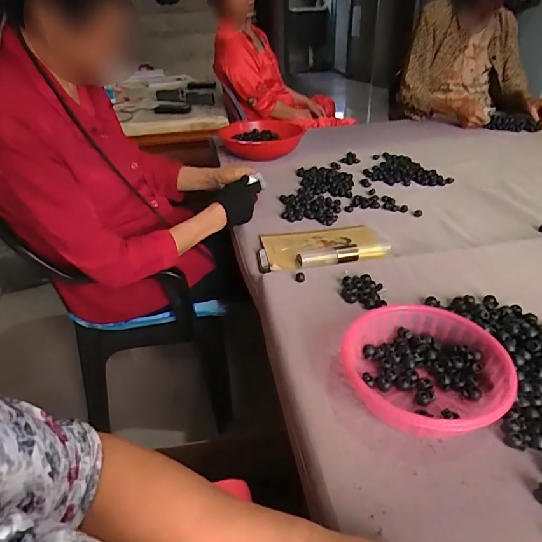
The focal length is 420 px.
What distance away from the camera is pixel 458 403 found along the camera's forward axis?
1.461 ft

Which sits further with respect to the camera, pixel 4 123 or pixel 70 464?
pixel 4 123

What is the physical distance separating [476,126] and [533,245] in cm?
81.6

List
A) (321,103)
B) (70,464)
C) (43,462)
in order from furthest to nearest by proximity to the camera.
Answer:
(321,103)
(70,464)
(43,462)

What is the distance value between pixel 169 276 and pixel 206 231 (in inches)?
4.34

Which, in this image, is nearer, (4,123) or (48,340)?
(4,123)

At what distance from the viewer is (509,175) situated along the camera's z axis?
3.273 ft

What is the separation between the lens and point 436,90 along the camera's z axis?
60.07 inches

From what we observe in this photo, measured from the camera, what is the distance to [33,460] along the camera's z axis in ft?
0.827

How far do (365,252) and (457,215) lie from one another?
32.2 centimetres

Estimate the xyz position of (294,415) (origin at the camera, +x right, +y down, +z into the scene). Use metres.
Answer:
(0.026, 0.157, 0.455)

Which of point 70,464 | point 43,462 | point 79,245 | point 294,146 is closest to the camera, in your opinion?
point 43,462

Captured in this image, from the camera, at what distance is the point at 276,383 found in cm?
50.4

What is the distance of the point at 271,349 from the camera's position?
0.552m

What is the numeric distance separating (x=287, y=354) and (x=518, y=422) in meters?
0.257

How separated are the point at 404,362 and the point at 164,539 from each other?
0.309 meters

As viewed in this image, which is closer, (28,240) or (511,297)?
(511,297)

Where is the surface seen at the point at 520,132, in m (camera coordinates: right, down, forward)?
(0.793, -0.442, 1.326)

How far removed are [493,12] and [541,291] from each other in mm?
1262

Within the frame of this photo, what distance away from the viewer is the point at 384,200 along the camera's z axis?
917 millimetres

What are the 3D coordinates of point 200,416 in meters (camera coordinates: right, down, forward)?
(-0.206, 0.422, 1.213)

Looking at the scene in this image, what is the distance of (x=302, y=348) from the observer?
0.535 metres

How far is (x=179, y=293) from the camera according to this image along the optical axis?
830mm
